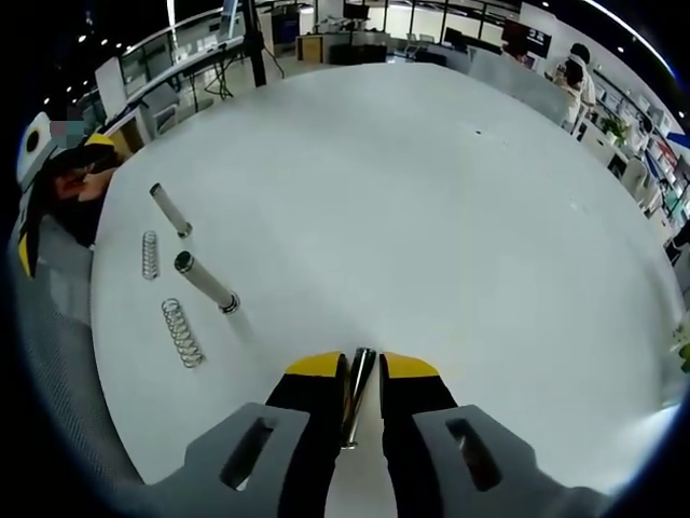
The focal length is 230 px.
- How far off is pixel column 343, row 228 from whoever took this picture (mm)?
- 176 millimetres
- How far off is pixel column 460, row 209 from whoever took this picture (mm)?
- 191 millimetres
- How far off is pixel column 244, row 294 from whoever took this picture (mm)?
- 144 millimetres
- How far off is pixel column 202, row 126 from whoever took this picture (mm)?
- 319 millimetres
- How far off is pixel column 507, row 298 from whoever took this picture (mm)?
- 143 millimetres
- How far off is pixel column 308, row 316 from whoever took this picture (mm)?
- 137 millimetres
